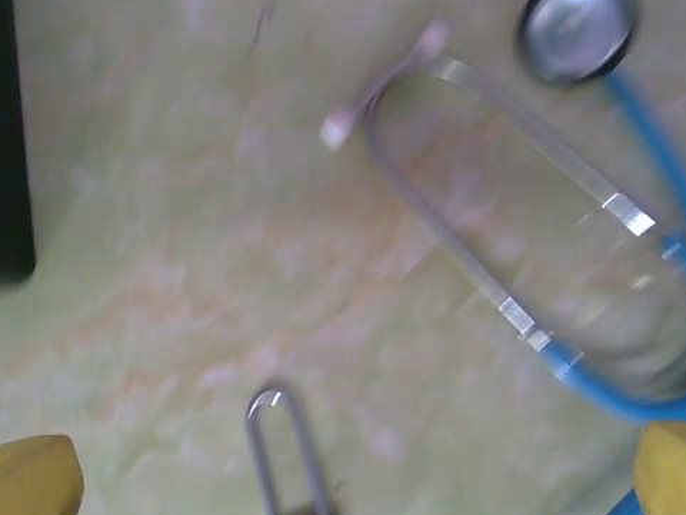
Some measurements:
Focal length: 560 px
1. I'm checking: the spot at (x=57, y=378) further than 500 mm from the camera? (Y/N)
N
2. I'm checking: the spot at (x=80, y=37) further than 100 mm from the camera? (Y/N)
Y
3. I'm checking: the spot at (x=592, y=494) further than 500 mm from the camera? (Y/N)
N
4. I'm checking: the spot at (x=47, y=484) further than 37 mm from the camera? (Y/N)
Y
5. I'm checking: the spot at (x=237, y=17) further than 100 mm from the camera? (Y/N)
Y
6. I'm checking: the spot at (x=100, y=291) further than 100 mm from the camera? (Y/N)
Y
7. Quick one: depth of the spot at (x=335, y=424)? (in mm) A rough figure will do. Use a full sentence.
The spot at (x=335, y=424) appears at a camera distance of 231 mm.
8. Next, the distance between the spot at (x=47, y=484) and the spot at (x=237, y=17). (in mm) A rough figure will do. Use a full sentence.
The 3D distance between the spot at (x=47, y=484) and the spot at (x=237, y=17) comes to 221 mm.
